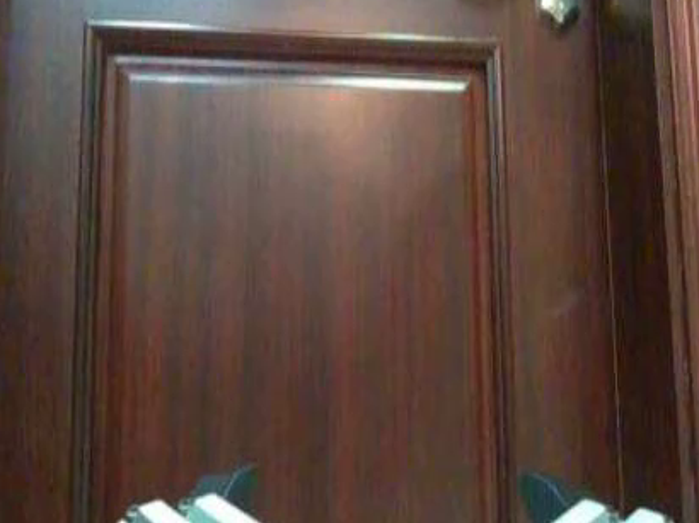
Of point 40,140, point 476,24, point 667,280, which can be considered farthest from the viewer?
point 476,24

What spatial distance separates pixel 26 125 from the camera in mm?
573

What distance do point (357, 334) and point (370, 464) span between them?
100 millimetres

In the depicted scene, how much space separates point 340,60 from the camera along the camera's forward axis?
61.9cm

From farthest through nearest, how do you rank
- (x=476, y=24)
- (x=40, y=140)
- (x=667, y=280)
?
(x=476, y=24) → (x=40, y=140) → (x=667, y=280)

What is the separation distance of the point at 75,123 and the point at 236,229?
0.595ft

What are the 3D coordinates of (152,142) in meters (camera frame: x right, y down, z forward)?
(-0.205, -0.092, 0.588)

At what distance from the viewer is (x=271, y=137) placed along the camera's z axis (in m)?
0.60

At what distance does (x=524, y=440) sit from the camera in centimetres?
57.6

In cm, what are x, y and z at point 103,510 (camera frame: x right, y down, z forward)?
(-23.8, 18.1, 53.1)

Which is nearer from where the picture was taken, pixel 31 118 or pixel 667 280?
pixel 667 280

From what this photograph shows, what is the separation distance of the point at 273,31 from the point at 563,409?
17.21 inches

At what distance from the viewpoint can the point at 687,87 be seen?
52.1cm

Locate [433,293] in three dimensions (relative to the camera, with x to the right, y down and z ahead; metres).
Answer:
(0.090, 0.027, 0.592)

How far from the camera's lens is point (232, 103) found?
1.973 feet

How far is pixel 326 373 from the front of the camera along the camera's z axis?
570mm

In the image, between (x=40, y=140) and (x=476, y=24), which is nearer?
(x=40, y=140)

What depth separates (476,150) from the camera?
24.43 inches

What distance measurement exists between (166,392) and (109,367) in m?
0.06

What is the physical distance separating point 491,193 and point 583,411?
20.3 cm

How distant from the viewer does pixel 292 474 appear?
0.55 meters

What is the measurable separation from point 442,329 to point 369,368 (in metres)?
0.09
